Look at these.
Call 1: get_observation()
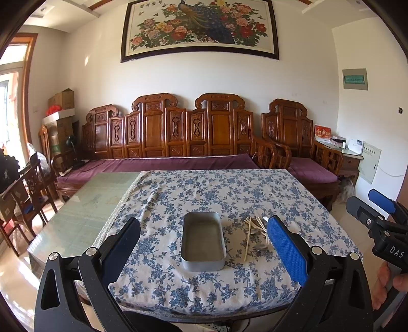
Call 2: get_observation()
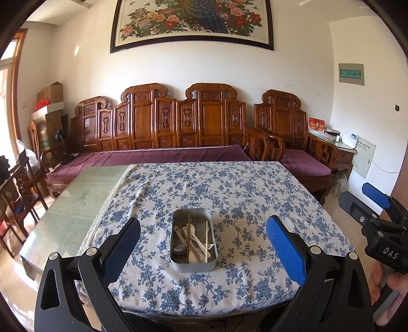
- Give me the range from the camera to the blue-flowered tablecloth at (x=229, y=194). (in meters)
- 0.68 meters
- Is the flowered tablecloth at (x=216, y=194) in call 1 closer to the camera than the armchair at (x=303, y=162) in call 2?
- Yes
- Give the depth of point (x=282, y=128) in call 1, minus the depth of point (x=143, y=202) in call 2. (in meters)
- 0.93 meters
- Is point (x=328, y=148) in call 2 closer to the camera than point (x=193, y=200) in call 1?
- No
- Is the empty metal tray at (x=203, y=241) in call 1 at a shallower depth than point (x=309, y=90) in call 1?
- Yes
